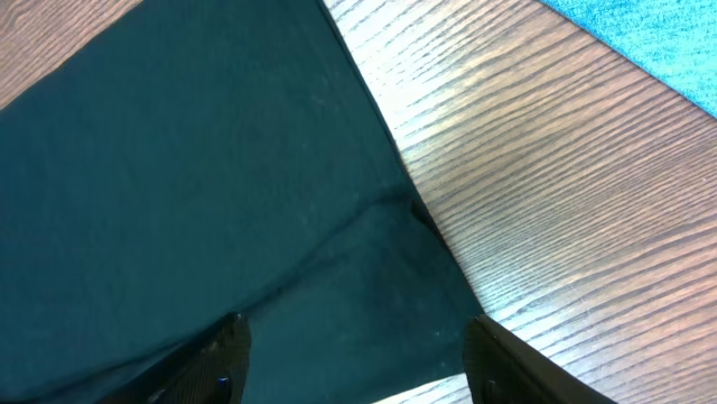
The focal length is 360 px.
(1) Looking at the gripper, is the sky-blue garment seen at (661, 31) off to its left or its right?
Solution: right
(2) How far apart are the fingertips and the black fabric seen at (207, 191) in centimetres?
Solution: 21.8 centimetres
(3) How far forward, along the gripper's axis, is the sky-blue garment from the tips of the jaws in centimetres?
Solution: 15.9 centimetres
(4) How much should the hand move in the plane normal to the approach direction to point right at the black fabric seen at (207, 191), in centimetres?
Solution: left by 11.4 centimetres and down by 3.7 centimetres
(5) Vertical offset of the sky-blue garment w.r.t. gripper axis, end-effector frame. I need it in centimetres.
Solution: up by 7.3 centimetres
